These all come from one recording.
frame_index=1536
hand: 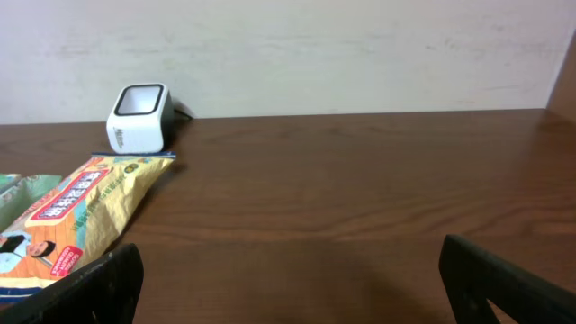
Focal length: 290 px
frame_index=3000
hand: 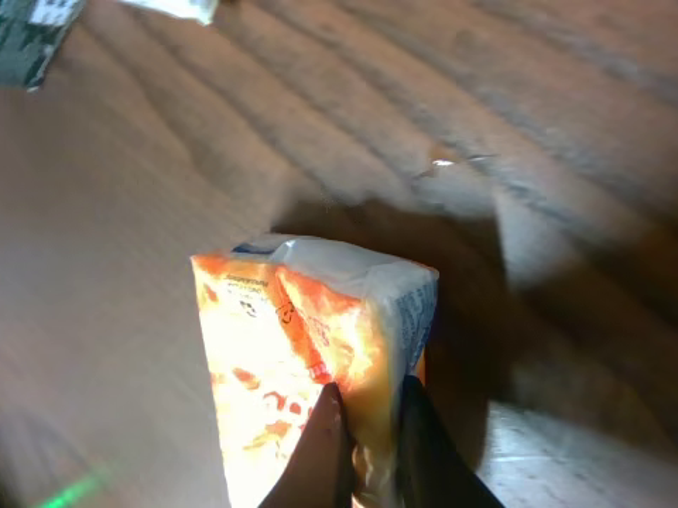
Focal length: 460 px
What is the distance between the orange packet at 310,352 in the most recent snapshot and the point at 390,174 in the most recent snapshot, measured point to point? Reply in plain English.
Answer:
The 3D distance between the orange packet at 310,352 in the most recent snapshot and the point at 390,174 in the most recent snapshot comes to 4.0 cm.
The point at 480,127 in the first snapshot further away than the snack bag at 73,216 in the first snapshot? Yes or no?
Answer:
Yes.
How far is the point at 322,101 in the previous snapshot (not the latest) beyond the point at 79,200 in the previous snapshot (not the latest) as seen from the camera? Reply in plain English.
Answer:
Taking the point at 79,200 in the previous snapshot (not the latest) as the reference, the point at 322,101 in the previous snapshot (not the latest) is farther away by 28.5 cm.
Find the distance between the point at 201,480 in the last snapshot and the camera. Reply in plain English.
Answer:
From the lens, the point at 201,480 in the last snapshot is about 17.3 cm away.
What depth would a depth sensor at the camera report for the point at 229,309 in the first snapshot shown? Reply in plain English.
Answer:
The camera is separated from the point at 229,309 in the first snapshot shown by 25.5 cm.
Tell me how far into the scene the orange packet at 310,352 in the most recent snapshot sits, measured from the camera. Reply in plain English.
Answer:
Seen from the camera, the orange packet at 310,352 in the most recent snapshot lies at a depth of 9.5 cm.
